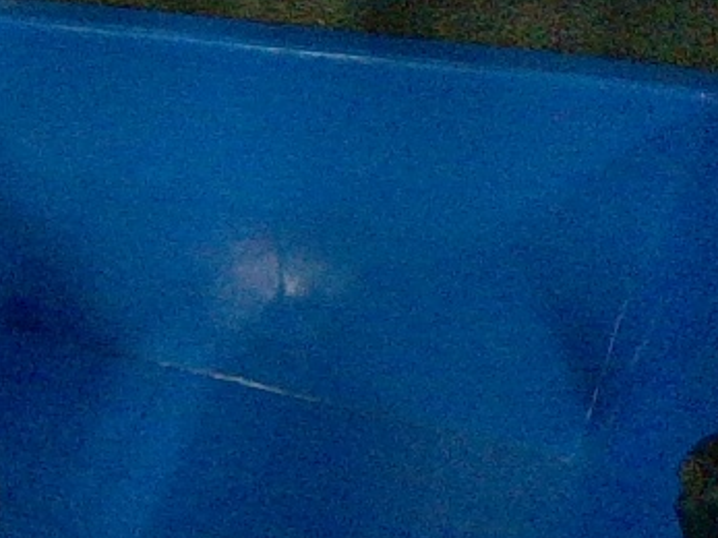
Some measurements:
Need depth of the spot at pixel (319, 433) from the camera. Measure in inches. 13.8 inches.
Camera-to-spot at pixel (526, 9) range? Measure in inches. 10.0 inches.
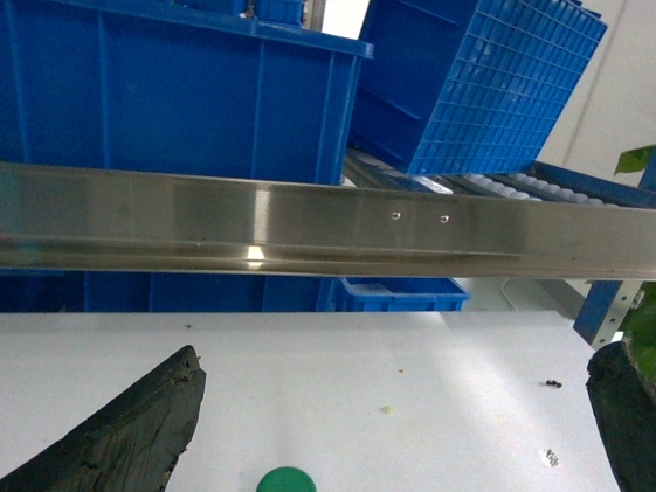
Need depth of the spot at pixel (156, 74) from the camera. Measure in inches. 16.7 inches.
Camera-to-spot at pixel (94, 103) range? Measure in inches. 16.7 inches.
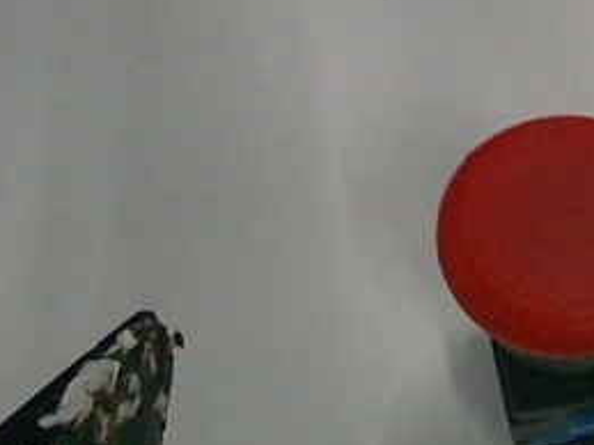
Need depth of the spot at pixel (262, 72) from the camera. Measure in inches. 9.9 inches.
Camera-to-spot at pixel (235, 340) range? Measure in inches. 8.4 inches.
